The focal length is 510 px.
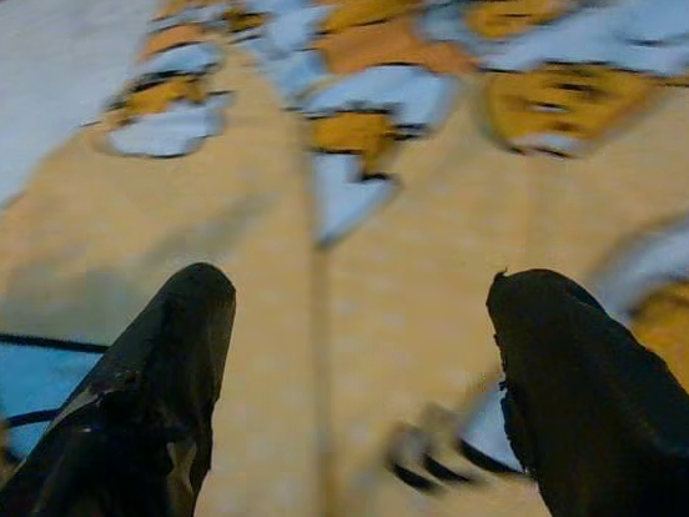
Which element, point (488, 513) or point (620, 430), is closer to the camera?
point (620, 430)

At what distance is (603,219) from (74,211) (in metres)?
0.348

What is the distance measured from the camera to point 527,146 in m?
0.334

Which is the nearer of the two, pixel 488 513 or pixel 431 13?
pixel 488 513

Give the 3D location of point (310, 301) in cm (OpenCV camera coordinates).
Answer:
(-2.0, 2.5, 29.1)

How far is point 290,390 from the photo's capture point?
25.7 centimetres

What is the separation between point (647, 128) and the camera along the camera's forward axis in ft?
1.047

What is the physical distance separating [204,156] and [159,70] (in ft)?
0.647

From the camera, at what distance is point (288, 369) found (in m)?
0.265

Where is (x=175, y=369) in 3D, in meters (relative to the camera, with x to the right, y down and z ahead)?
(-0.024, 0.016, 0.070)

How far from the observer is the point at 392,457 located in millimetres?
224

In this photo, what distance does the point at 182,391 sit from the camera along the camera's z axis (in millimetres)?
71

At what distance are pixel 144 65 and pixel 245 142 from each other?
245 mm

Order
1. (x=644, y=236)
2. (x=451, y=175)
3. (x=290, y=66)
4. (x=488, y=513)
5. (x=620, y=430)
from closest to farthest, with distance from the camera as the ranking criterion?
(x=620, y=430)
(x=488, y=513)
(x=644, y=236)
(x=451, y=175)
(x=290, y=66)

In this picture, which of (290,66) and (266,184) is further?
(290,66)

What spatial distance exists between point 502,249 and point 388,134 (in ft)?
0.469

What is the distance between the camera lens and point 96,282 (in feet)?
1.022

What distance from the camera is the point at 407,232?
308 millimetres

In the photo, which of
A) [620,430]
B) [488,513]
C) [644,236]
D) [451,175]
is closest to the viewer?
[620,430]

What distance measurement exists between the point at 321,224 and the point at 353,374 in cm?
11.5

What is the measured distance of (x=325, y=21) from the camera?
0.564 meters

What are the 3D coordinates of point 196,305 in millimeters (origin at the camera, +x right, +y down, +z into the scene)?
(-25, 8, 85)

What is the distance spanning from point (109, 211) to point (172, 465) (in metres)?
0.332
